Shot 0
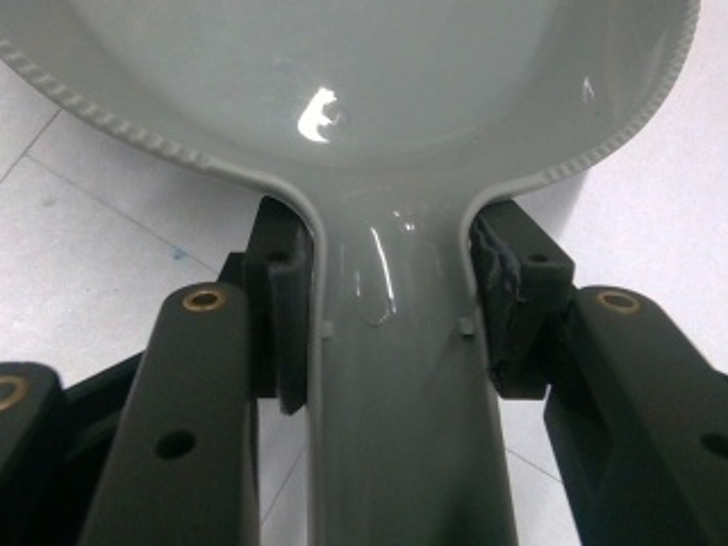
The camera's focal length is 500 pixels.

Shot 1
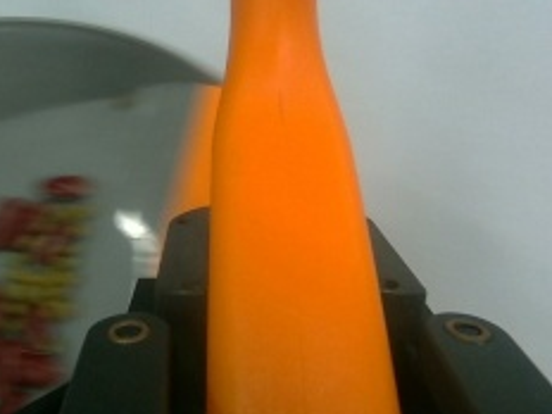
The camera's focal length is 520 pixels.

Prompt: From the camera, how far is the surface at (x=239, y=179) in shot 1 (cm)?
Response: approximately 8.3 cm

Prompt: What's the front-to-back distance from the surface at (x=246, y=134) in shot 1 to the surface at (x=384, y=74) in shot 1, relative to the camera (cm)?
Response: approximately 8.9 cm

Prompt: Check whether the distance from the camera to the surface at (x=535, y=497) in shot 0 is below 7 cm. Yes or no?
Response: no

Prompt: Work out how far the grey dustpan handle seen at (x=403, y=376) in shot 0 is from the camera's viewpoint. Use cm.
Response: approximately 8.8 cm

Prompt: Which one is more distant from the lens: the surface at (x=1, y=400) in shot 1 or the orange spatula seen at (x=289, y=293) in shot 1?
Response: the surface at (x=1, y=400) in shot 1

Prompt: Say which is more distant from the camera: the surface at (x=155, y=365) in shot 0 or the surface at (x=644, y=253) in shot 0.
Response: the surface at (x=644, y=253) in shot 0

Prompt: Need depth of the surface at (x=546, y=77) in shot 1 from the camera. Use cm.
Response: approximately 17.2 cm

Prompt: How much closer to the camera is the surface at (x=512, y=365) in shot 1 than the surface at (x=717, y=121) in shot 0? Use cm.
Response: 9.5 cm

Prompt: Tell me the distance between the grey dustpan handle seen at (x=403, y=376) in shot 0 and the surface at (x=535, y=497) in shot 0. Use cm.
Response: approximately 6.8 cm

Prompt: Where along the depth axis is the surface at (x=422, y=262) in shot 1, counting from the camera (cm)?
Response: approximately 14.2 cm

